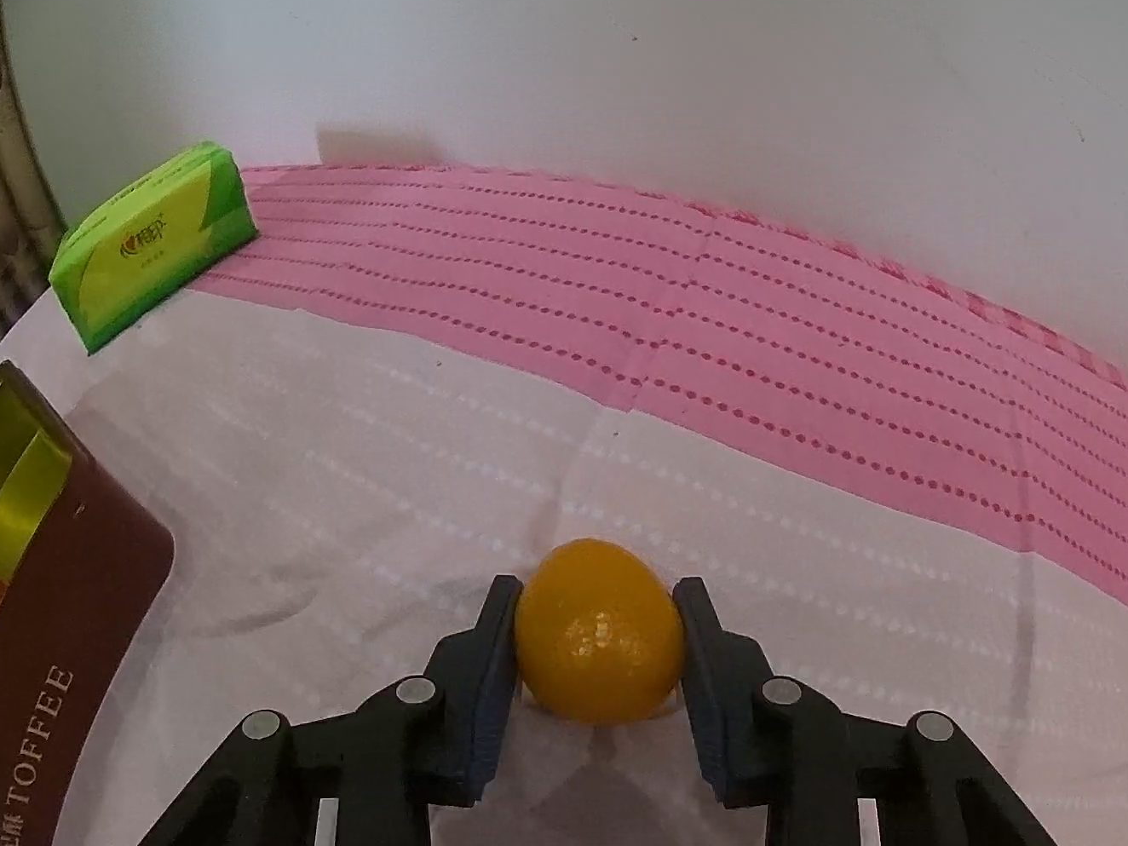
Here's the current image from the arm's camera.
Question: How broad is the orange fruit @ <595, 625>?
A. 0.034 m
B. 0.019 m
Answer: A

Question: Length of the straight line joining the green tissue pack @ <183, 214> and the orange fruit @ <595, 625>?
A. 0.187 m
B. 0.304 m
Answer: B

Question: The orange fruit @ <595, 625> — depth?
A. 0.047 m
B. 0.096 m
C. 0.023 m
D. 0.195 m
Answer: B

